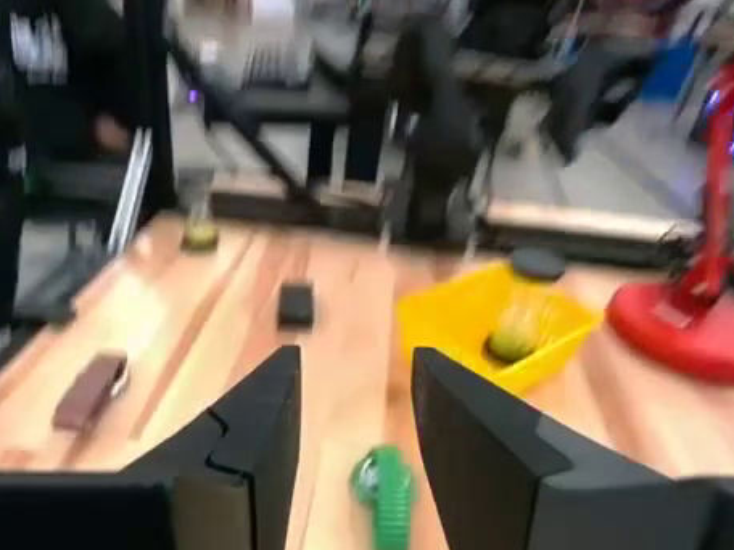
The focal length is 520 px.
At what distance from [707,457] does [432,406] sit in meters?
0.431

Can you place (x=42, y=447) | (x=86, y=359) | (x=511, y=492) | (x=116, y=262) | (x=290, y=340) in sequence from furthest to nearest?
1. (x=116, y=262)
2. (x=290, y=340)
3. (x=86, y=359)
4. (x=42, y=447)
5. (x=511, y=492)

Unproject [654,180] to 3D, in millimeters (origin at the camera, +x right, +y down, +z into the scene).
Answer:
(1891, -624, 3692)

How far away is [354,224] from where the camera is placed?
0.688 metres

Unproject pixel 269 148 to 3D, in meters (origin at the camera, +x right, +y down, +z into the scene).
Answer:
(-0.124, -0.160, 0.654)

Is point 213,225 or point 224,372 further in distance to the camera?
point 213,225

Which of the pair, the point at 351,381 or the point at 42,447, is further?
the point at 351,381

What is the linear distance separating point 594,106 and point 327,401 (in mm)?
281

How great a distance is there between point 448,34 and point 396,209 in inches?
15.75

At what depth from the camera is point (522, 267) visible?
44.7 centimetres

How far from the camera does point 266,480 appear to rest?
6.5cm

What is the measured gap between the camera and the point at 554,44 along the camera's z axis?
33.7 centimetres

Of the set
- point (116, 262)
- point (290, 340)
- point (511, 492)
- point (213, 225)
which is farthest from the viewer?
point (213, 225)

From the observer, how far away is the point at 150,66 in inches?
23.65

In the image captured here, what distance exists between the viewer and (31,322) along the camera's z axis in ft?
1.498

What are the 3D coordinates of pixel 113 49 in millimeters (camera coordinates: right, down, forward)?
(-302, -270, 593)

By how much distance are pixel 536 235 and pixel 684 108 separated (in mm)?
5119

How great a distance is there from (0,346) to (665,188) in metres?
3.920

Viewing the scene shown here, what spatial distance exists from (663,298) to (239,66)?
3.187ft

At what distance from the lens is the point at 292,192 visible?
682 mm

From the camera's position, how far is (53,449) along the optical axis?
1.130ft

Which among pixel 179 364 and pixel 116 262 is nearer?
pixel 179 364

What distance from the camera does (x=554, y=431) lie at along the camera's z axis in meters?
0.072
